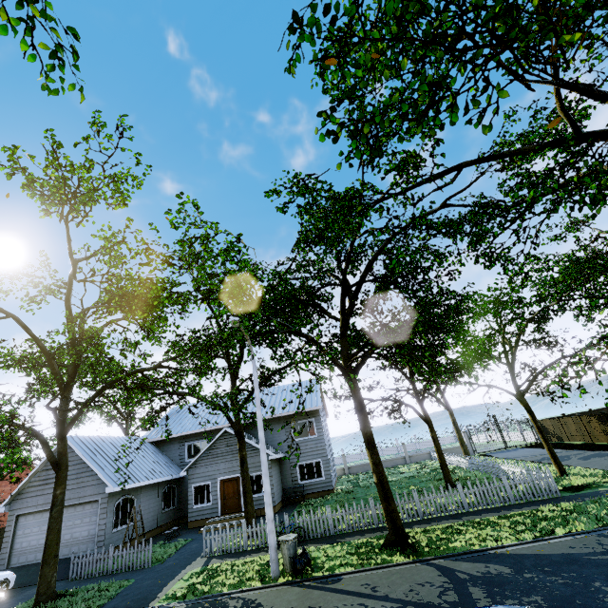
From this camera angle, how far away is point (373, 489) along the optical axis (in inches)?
855

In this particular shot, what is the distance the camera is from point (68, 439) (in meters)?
18.5

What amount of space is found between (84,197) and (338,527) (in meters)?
16.9

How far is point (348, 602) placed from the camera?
7.94 metres

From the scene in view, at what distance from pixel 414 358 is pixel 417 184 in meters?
5.35

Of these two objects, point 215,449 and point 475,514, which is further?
point 215,449

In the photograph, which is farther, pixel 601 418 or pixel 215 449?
pixel 601 418

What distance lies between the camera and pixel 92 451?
18.8 m

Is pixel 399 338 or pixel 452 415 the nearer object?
pixel 399 338

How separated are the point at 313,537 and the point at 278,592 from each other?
489 cm

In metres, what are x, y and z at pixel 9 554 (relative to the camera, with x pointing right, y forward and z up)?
(-16.06, 16.61, -13.68)

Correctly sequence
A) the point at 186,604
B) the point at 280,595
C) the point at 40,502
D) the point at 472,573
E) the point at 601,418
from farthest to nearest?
the point at 601,418 > the point at 40,502 > the point at 186,604 > the point at 280,595 > the point at 472,573

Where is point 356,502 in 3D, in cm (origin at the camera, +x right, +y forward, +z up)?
(324, 1866, -1216)

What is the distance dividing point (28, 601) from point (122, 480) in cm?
599

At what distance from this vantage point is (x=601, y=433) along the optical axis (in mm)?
24688

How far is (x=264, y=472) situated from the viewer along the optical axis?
37.5 feet

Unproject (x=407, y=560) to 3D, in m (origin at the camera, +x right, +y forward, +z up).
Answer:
(3.29, 9.70, -8.20)

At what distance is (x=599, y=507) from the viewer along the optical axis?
10.7 m

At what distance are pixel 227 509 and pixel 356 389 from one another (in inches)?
586

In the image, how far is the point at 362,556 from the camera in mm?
10727

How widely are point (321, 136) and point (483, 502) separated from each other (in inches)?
670

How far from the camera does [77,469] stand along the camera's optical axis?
1789cm

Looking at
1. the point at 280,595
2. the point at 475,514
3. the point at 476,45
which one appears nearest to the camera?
the point at 476,45
